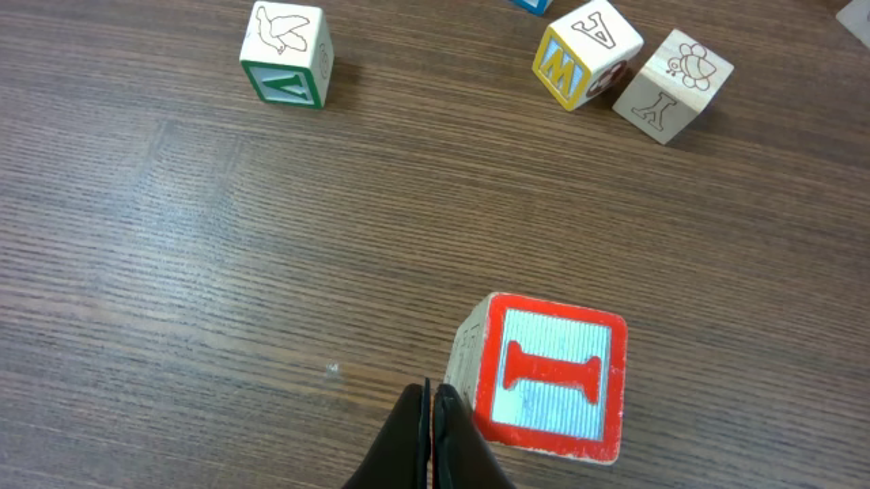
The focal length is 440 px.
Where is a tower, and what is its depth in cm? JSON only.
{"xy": [551, 391], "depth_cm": 8.9}
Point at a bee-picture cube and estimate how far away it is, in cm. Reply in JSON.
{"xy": [673, 84], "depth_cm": 18.2}
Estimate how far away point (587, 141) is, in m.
0.207
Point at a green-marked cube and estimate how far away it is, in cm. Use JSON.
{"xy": [287, 52], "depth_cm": 17.9}
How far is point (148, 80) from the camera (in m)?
0.207
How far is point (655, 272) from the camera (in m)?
0.191
